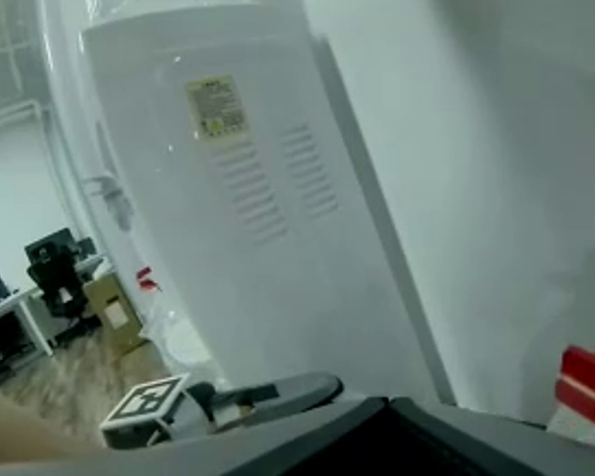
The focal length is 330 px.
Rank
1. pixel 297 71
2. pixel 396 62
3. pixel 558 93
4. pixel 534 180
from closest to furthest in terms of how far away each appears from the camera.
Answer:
pixel 558 93 → pixel 534 180 → pixel 396 62 → pixel 297 71

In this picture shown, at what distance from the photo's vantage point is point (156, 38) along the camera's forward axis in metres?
0.334

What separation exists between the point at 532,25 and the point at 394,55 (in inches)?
6.66

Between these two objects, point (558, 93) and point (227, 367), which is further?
point (227, 367)

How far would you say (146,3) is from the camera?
0.394 m

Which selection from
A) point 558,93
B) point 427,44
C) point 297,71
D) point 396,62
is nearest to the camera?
point 558,93

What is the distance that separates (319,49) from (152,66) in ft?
0.776

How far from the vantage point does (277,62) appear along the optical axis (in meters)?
0.399

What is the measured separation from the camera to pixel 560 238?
274 millimetres

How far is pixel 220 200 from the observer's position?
370mm

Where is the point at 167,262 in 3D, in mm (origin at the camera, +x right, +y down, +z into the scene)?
(-134, 24, 351)

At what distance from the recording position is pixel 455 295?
43.1cm

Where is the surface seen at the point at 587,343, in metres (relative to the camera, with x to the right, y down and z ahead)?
(0.335, 0.131, 0.284)

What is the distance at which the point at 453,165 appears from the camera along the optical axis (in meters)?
0.354

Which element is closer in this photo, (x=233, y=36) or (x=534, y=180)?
(x=534, y=180)

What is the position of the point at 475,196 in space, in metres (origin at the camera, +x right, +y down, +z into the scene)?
(0.204, -0.050, 0.345)

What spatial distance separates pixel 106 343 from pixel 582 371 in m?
3.508

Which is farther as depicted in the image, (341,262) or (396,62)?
(341,262)

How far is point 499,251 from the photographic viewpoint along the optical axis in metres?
0.345

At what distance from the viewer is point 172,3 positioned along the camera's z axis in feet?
1.318

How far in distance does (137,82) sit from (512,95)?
382mm

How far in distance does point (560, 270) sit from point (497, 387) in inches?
10.03

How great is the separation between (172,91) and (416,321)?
1.516 ft
